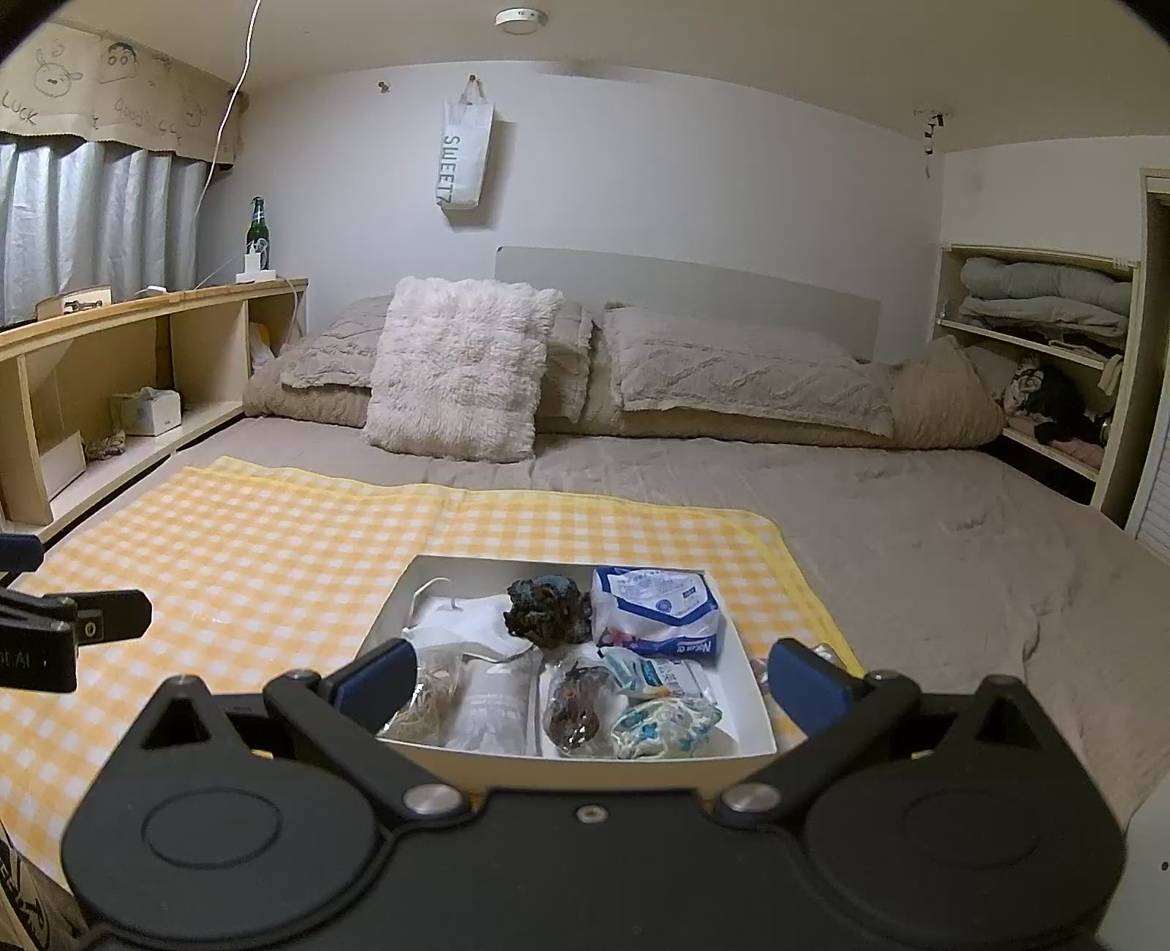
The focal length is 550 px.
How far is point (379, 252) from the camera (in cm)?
130.3
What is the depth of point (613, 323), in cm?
132.7
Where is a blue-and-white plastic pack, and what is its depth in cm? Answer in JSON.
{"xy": [651, 612], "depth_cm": 50.0}
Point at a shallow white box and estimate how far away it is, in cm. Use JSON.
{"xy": [542, 770], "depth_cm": 30.6}
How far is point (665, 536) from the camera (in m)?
0.757
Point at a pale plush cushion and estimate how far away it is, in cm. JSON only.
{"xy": [461, 351], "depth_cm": 97.4}
